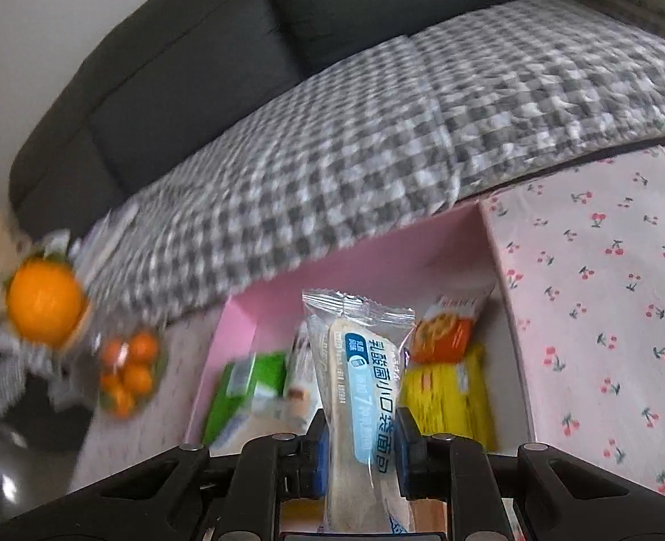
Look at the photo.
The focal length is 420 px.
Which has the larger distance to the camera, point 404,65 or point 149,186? point 149,186
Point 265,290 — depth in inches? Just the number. 15.4
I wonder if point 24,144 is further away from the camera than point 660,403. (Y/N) Y
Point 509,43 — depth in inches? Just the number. 18.2
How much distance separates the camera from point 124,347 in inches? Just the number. 17.9
